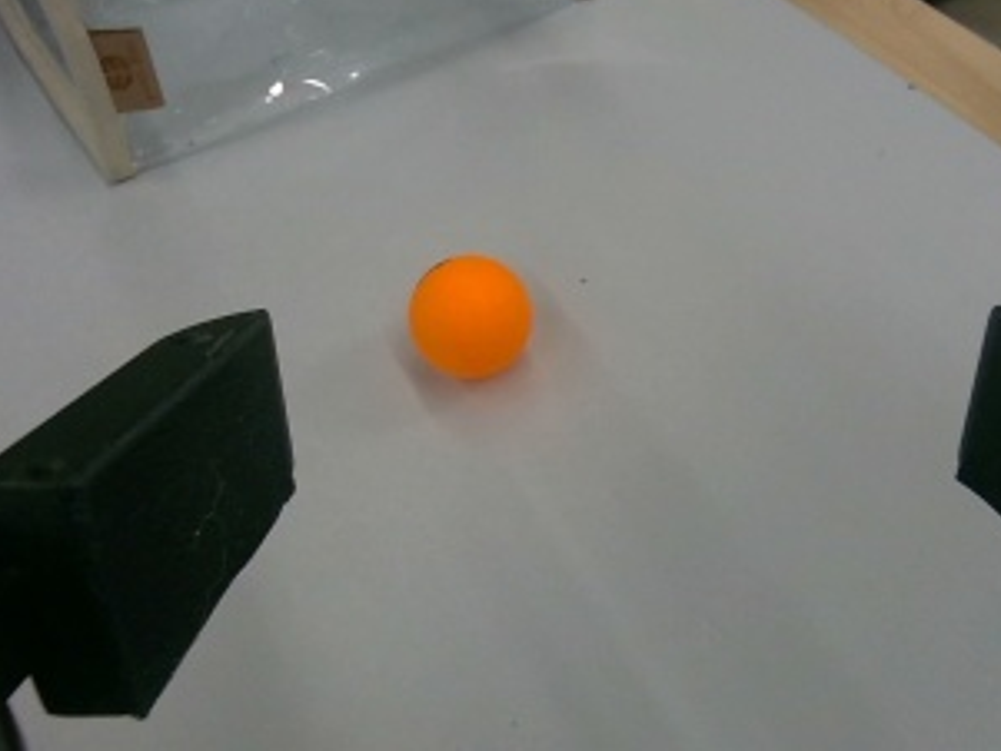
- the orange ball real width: 3.7 centimeters
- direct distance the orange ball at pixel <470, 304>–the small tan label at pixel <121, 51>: 17.3 centimeters
